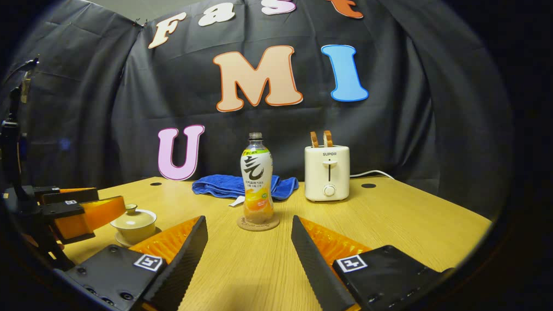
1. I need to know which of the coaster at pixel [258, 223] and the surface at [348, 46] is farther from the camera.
The surface at [348, 46].
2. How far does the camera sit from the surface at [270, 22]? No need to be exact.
Approx. 25 inches.
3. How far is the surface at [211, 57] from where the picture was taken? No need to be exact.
Approx. 27 inches.
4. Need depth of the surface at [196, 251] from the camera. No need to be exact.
Approx. 4 inches.
